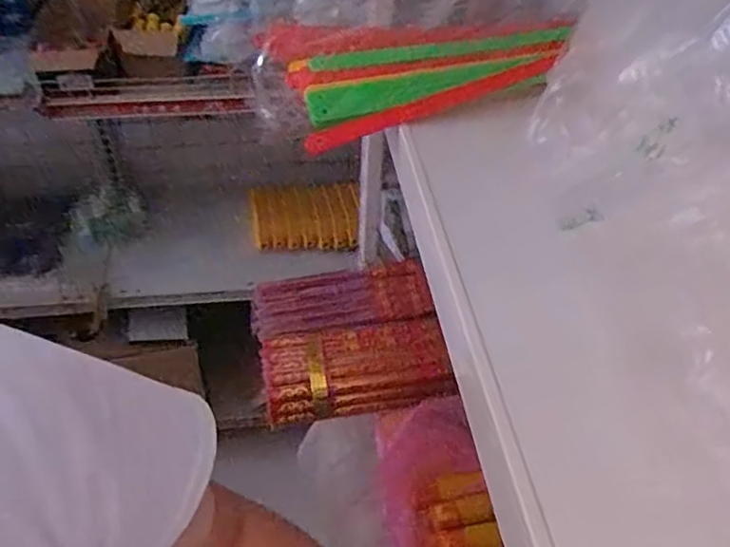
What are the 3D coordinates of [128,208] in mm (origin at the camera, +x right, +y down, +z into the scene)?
(-499, -138, 1331)

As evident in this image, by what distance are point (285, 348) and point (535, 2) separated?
0.911 meters

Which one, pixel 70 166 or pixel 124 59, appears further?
pixel 70 166

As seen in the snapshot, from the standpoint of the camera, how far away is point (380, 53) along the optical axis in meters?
0.649

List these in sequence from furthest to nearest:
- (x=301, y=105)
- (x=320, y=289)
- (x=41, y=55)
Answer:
(x=41, y=55), (x=320, y=289), (x=301, y=105)

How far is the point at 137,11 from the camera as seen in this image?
105.1cm

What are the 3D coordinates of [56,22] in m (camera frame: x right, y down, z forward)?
(-0.531, -0.433, 1.084)

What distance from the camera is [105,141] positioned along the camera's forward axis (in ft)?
4.211

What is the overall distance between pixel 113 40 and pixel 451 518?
3.039 ft

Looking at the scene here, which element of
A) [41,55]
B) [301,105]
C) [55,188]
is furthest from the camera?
[55,188]

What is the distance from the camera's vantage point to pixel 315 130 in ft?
2.052

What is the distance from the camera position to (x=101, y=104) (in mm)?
1066

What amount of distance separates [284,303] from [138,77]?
484 millimetres

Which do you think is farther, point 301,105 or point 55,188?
point 55,188

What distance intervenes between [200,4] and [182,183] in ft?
1.374

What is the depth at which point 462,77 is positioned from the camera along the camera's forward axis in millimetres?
637

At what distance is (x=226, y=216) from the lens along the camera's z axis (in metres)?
1.343

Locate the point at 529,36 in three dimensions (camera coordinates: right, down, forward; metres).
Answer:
(0.170, -0.245, 0.651)

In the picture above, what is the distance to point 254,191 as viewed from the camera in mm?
1324

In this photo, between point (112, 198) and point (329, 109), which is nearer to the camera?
point (329, 109)

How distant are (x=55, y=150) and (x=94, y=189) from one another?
4.16 inches

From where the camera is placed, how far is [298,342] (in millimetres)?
800

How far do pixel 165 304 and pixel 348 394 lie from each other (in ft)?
2.233
